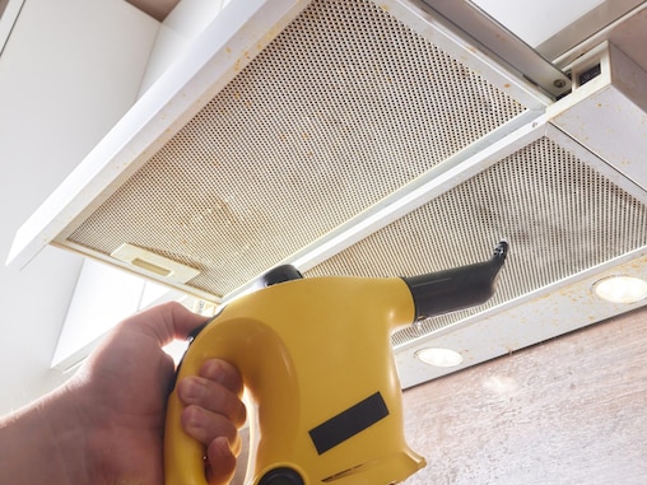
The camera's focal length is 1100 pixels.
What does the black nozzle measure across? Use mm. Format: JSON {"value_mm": 38}
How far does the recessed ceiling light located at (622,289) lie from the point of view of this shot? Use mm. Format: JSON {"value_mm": 1186}
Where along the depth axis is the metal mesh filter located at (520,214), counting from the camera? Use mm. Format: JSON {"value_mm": 1099}
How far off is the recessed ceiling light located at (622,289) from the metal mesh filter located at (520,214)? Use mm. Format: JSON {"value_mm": 167}
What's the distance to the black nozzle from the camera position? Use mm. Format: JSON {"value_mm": 1022}
